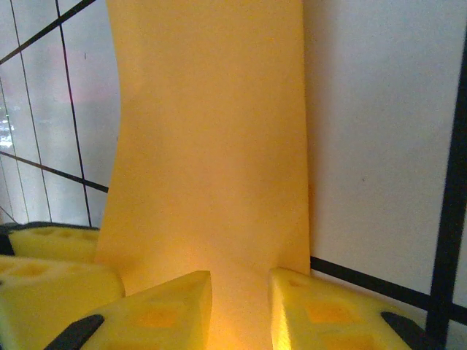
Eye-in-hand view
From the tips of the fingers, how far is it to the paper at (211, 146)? 0.047 meters
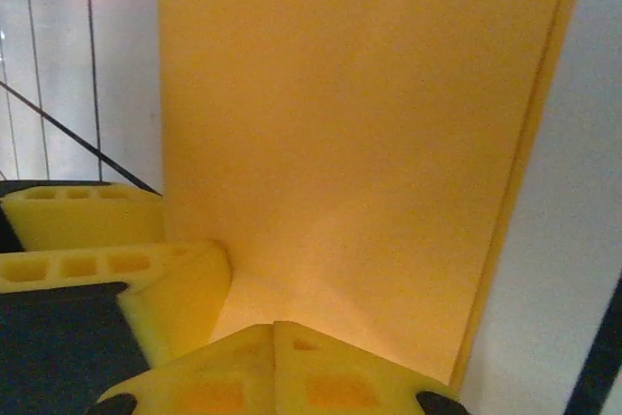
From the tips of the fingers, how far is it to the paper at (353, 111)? 0.052 meters
